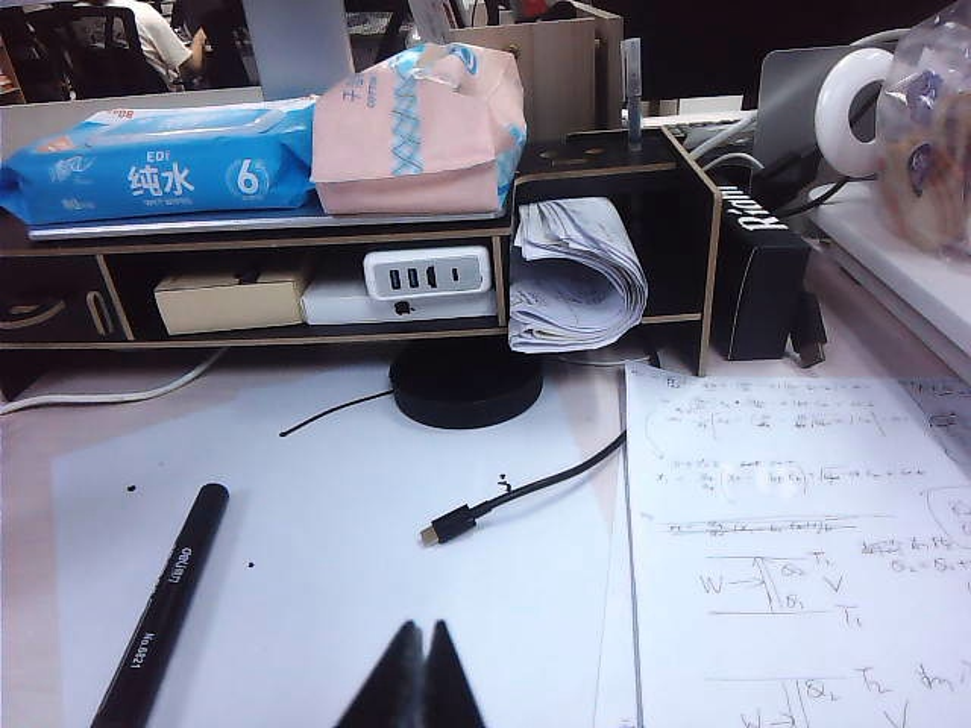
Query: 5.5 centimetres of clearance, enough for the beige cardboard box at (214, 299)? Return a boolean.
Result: True
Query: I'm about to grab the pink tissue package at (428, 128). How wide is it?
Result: About 12.2 centimetres across.
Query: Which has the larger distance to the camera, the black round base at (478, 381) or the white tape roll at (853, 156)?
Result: The white tape roll, it's more distant.
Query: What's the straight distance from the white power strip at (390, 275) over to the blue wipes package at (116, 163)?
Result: Just about 16.9 centimetres.
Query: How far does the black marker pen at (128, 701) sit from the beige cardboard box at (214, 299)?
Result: Roughly 25.0 centimetres.
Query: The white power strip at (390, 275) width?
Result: My estimate is 3.0 centimetres.
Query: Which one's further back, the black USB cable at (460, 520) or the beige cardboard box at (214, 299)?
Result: It would be the beige cardboard box.
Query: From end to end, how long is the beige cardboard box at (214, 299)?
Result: Looks like 9.0 centimetres.
